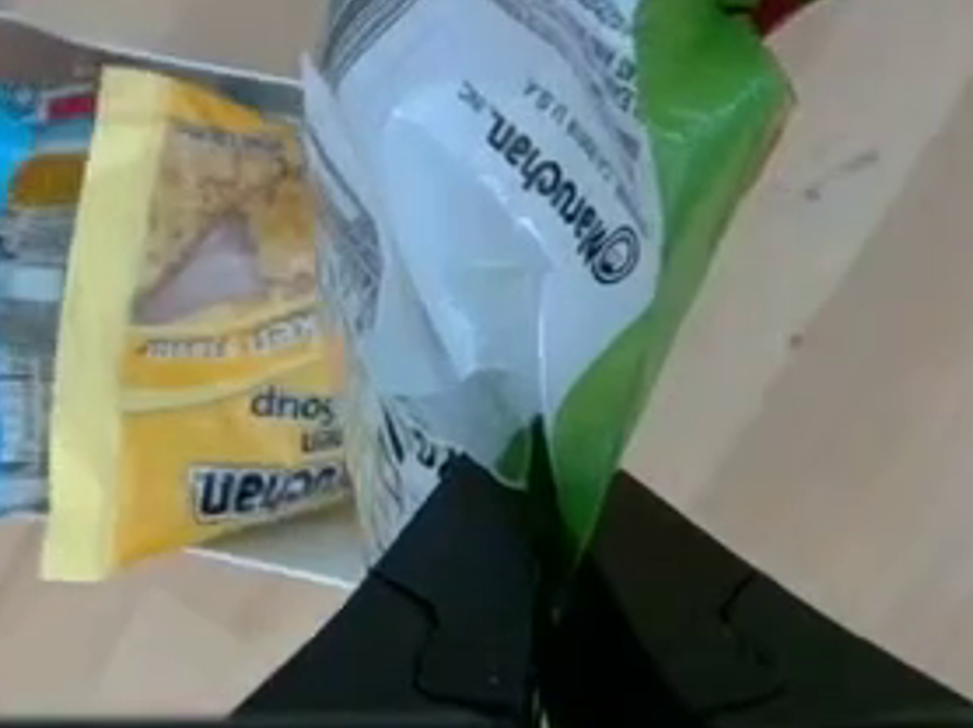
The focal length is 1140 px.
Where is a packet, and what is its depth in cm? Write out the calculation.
Location: (194, 414)
Edges: (192, 543), (223, 99)
Apparent size = √((223 − 192)² + (543 − 99)²) = 445 px
Real size ≈ 11.3 cm
Distance = focal length × real size ÷ apparent size = 1140 × 11.3 ÷ 445 = 28.9 cm
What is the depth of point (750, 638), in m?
0.07
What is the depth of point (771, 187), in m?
0.38
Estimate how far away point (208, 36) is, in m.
0.39
